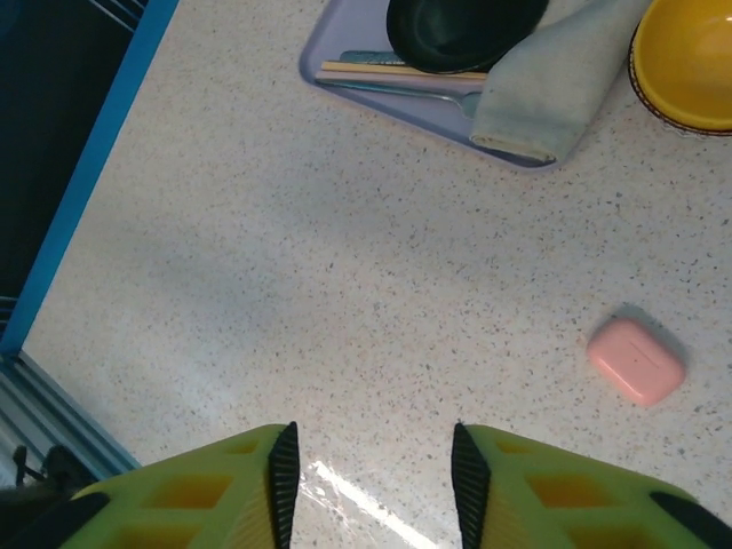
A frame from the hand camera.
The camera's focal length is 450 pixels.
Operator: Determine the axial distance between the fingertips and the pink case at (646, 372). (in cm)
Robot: 17.9 cm
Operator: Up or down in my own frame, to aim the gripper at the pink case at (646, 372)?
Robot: down
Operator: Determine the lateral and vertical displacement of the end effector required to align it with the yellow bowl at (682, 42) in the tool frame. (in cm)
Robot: right: 21.4 cm; up: 8.3 cm
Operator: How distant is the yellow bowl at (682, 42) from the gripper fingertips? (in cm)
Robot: 36.1 cm
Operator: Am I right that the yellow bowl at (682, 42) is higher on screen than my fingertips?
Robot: yes
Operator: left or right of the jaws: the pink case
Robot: right
